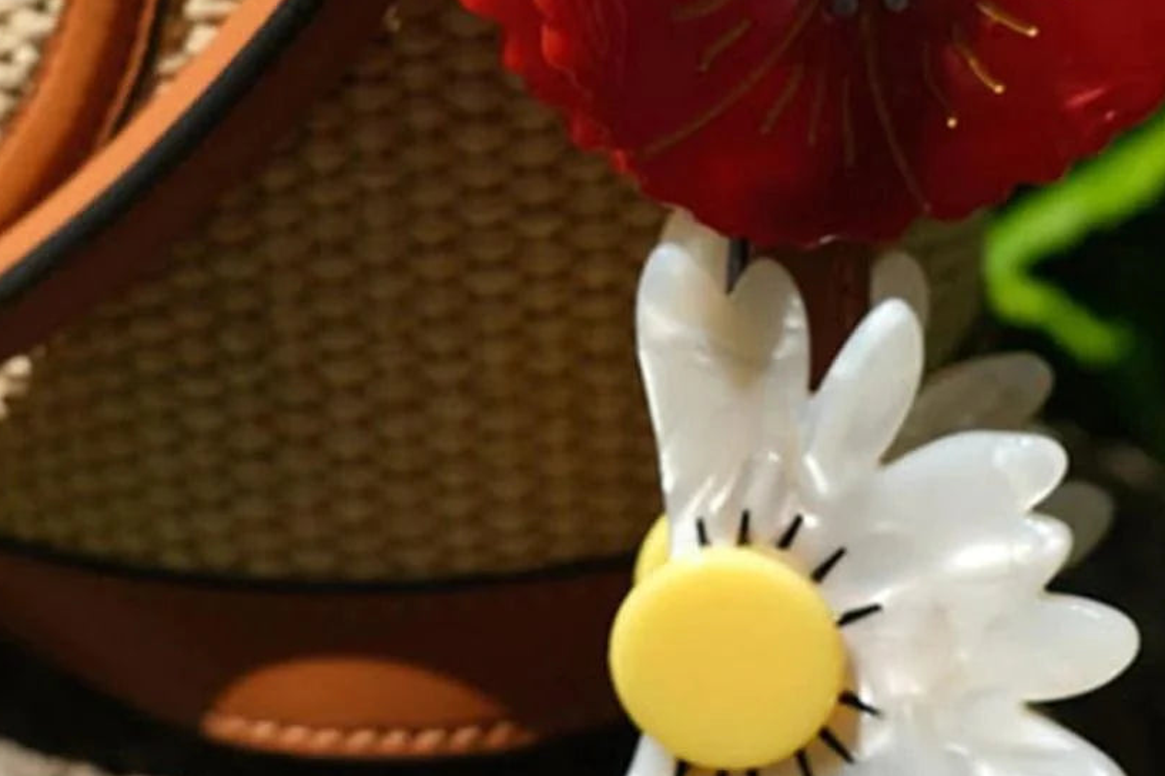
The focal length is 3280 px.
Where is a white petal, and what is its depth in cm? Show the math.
Location: (717, 364)
Endpoints: (699, 236), (715, 480)
Size in pixels = √((715 - 699)² + (480 - 236)²) = 245 px
True size ≈ 1.8 cm
Distance = focal length · true size / size in pixels = 3280 · 1.8 / 245 = 24.1 cm
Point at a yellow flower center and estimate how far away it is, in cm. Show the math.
Location: (726, 656)
Endpoints: (622, 605), (832, 709)
Size in pixels = √((832 - 622)² + (709 - 605)²) = 234 px
True size ≈ 1.7 cm
Distance = focal length · true size / size in pixels = 3280 · 1.7 / 234 = 23.8 cm
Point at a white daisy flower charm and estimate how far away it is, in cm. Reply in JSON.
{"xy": [829, 668], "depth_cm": 23.6}
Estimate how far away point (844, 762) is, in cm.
24.1
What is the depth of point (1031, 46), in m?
0.237
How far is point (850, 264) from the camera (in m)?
0.251
